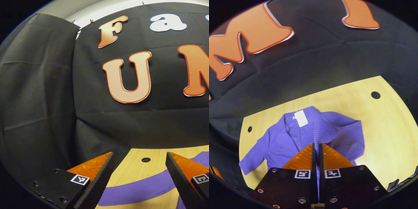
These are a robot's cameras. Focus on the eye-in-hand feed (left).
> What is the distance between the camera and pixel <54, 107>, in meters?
0.708 m
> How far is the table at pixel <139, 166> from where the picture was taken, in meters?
0.475 m
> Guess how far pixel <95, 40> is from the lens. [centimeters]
74.4 cm
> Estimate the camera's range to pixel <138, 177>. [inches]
15.1 in
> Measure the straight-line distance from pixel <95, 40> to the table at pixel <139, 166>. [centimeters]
107.0 cm
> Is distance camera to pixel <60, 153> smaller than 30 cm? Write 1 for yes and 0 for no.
0
